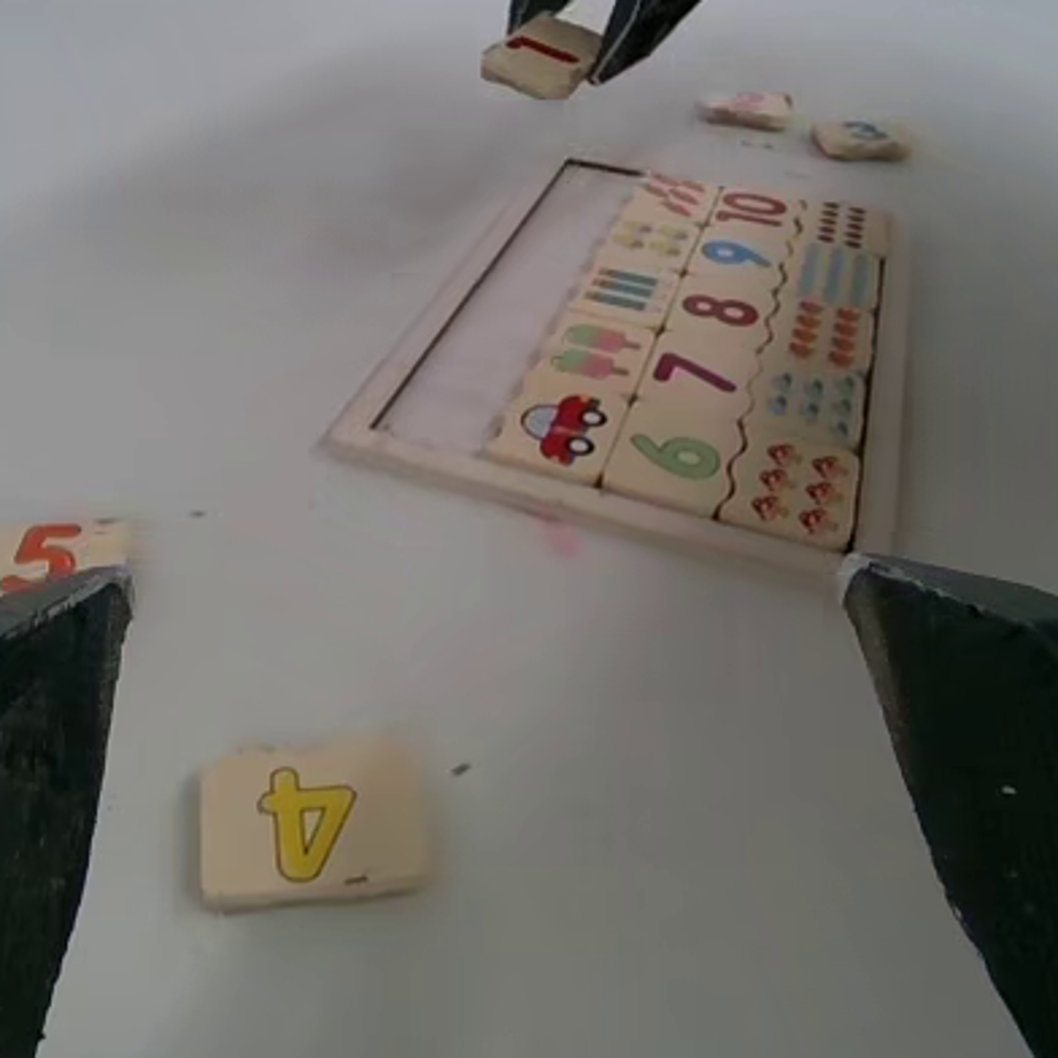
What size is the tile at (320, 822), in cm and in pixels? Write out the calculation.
Actual size ~ 3.5 cm
Opposite edges: (201, 834), (421, 813)
Size in pixels = sqrt((421 - 201)**2 + (834 - 813)**2) = 221 px
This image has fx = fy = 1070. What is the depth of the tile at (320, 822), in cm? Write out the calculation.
Depth = focal length * actual size / size in pixels = 1070 * 3.5 / 221 = 16.9 cm
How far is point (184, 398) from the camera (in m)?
0.27
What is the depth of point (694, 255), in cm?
32.7
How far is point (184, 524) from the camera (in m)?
0.23
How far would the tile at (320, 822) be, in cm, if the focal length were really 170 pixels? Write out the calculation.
Depth = focal length * actual size / size in pixels = 170 * 3.5 / 221 = 2.7 cm
